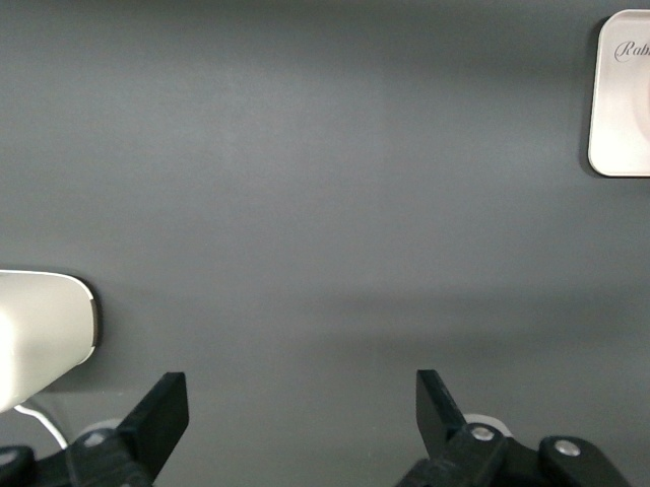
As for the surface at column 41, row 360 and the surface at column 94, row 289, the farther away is the surface at column 94, row 289.
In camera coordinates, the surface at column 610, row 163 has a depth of 0.560 meters.
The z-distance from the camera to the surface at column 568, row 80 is 0.547 meters.
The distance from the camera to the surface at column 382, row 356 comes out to 0.589 meters.
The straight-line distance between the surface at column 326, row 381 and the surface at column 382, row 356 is 0.092 meters.
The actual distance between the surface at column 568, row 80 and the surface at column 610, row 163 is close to 0.134 meters.
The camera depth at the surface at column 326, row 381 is 0.592 meters.
